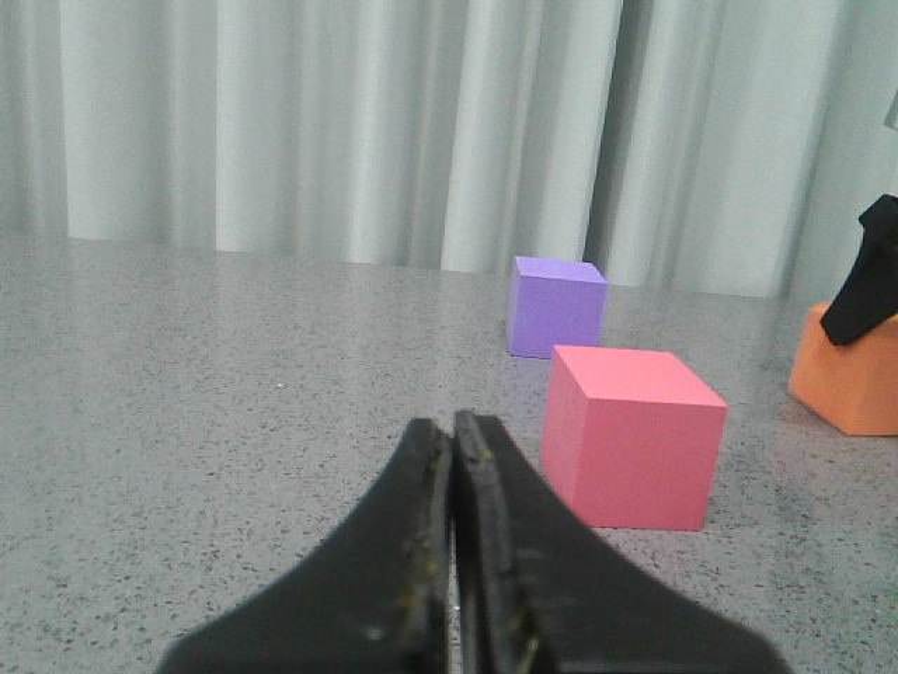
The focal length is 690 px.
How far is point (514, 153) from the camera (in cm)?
70.7
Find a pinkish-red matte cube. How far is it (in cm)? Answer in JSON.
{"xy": [634, 421], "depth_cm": 28.4}
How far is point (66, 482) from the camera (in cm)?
29.4
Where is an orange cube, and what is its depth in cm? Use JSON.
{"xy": [846, 382], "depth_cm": 41.4}
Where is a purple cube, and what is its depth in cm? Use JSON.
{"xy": [556, 308], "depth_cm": 47.8}
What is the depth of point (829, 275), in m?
0.753
